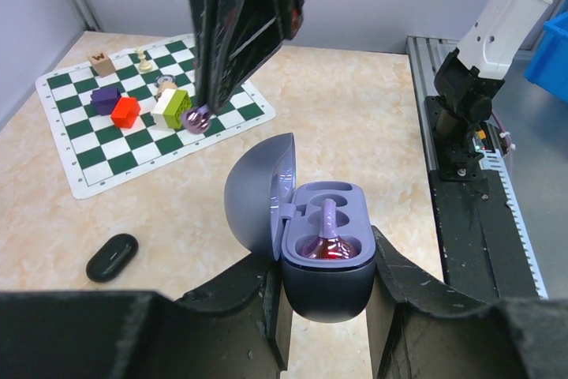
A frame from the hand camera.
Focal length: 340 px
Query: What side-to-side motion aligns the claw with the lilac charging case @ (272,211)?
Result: Left by 0.6 inches
